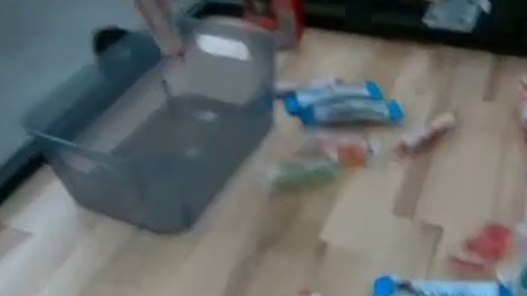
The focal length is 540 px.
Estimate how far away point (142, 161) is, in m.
0.37
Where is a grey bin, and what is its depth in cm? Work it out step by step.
Position in the image: (147, 129)
Edge pixels: (75, 196), (271, 39)
Apparent size = √((271 − 75)² + (196 − 39)²) = 251 px
Physical size ≈ 21.9 cm
Depth = focal length × physical size / apparent size = 540 × 21.9 / 251 = 47.1 cm
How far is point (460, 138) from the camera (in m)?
0.49
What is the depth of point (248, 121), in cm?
46.2
